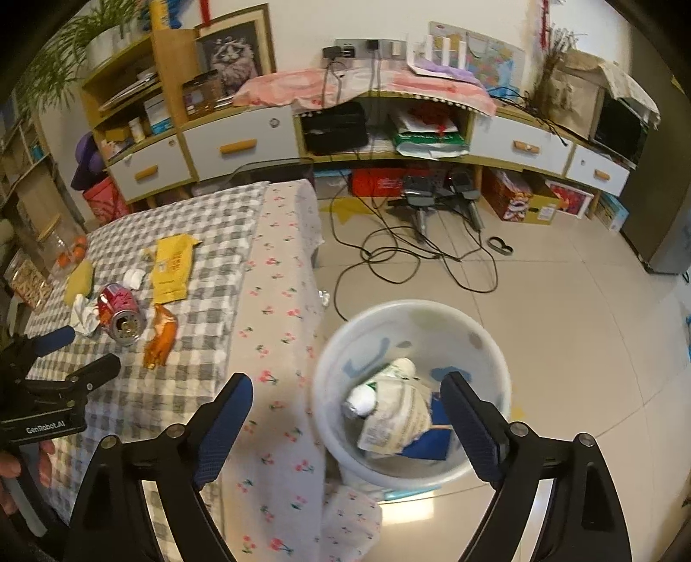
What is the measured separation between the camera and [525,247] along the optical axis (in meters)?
0.75

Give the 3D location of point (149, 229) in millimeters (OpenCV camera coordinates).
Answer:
(-369, -140, 382)

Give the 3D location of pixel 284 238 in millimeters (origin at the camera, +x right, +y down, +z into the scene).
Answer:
(-82, -86, 337)

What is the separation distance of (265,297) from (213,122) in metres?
0.68

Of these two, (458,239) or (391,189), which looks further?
(391,189)

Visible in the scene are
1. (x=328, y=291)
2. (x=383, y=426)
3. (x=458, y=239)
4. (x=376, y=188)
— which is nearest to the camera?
(x=383, y=426)

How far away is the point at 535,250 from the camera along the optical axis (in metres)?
0.74

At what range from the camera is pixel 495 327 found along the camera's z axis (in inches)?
22.92

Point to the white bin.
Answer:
(410, 471)

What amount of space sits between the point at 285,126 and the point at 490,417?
0.81m

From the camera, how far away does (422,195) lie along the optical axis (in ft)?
2.38

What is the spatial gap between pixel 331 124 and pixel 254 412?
768 mm

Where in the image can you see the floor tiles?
(583, 346)

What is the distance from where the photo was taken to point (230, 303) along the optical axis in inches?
10.70

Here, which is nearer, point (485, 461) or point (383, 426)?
point (485, 461)

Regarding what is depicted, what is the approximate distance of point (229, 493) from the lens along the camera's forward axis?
0.529 ft

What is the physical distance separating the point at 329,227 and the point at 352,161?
0.24 m

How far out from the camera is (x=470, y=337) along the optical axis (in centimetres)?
25.2

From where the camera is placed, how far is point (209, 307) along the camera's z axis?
26.9cm
